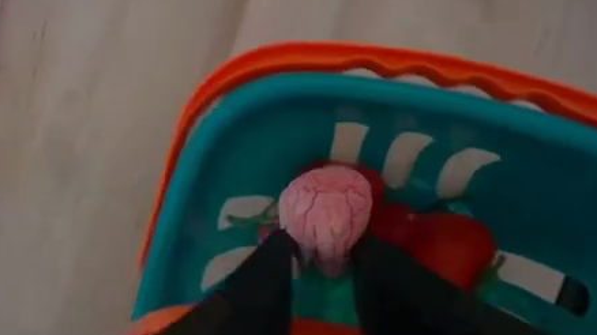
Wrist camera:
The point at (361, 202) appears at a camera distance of eleven centimetres.
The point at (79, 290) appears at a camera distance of twenty-four centimetres.
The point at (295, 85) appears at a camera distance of fourteen centimetres.
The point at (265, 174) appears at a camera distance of seventeen centimetres.
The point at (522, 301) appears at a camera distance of twenty centimetres.
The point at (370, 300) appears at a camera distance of nine centimetres.
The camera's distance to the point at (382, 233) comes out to twenty centimetres.
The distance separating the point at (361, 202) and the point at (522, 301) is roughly thirteen centimetres.
